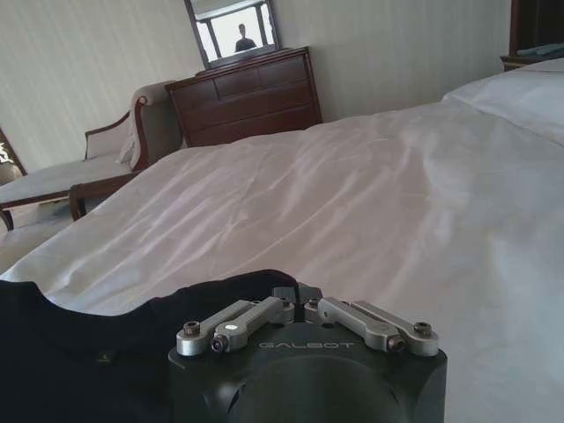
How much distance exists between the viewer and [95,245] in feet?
2.399

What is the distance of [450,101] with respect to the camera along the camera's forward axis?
1.145m

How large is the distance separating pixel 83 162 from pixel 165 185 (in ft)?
8.986

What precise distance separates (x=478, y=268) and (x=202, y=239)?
433 millimetres

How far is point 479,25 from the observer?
2644 millimetres

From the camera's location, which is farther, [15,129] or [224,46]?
[15,129]

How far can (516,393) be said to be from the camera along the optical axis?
0.893 feet

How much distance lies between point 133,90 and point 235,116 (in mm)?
1156

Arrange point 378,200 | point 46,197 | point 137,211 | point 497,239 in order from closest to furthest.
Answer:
point 497,239 < point 378,200 < point 137,211 < point 46,197

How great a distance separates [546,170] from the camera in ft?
1.775

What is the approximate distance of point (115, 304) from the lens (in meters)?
0.507

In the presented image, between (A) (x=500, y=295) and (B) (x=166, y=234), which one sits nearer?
(A) (x=500, y=295)

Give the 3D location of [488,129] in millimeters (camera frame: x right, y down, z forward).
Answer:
(478, -192, 771)

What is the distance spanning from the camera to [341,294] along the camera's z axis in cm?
41.1

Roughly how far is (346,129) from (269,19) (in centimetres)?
214.2

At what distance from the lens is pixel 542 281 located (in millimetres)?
353

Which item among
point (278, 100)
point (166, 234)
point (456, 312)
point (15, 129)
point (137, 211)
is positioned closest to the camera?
point (456, 312)

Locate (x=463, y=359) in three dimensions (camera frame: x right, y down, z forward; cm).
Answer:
(16.8, 13.1, 30.8)

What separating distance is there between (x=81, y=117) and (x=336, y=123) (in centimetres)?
304.7

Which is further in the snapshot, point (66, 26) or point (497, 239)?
point (66, 26)

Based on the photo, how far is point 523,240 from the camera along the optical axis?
0.414m

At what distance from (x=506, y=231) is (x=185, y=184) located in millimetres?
756

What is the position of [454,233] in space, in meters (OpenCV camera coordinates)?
(0.237, 0.026, 0.458)
